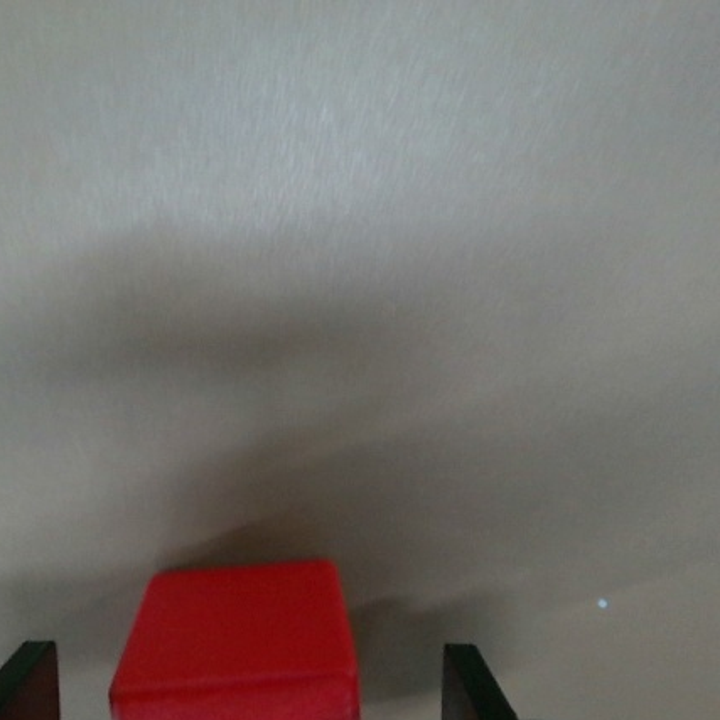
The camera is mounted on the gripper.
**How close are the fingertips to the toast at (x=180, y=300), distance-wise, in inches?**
not found

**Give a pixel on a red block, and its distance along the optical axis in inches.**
(x=235, y=683), 4.9 inches

